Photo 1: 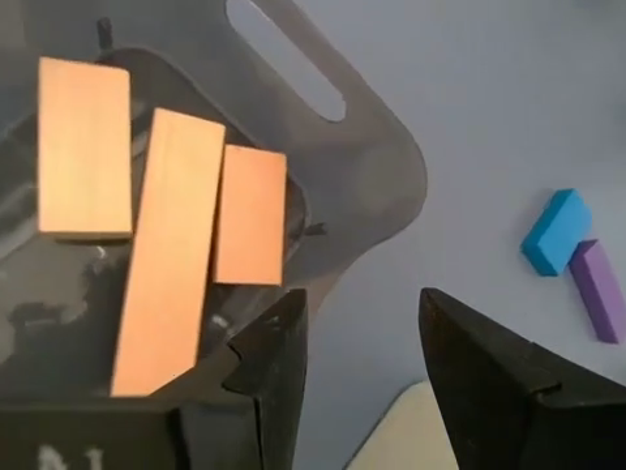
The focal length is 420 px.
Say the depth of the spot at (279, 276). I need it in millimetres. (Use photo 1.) approximately 187 millimetres
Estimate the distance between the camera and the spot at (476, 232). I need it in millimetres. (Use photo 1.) approximately 267 millimetres
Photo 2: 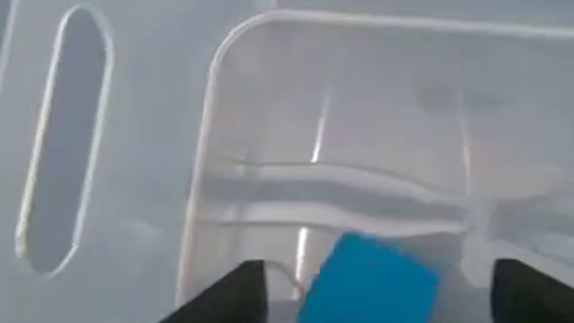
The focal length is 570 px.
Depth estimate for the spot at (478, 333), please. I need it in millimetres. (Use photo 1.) approximately 76 millimetres
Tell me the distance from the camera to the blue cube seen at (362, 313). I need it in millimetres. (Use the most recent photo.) approximately 152 millimetres
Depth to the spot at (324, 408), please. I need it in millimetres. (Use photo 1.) approximately 212 millimetres
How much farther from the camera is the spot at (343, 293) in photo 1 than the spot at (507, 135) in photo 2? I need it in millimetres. 57 millimetres
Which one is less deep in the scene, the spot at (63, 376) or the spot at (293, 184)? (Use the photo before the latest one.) the spot at (63, 376)
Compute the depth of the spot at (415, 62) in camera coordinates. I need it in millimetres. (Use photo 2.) approximately 177 millimetres
